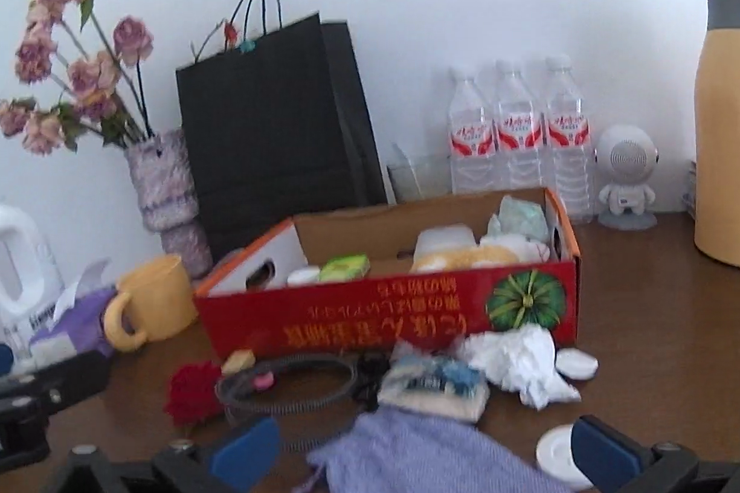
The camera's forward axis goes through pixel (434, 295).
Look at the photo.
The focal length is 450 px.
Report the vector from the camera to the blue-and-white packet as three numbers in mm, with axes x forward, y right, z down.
281, 4, 48
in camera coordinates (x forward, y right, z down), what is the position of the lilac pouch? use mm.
240, 13, 89
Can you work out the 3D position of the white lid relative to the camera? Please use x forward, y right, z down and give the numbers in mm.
235, 71, 77
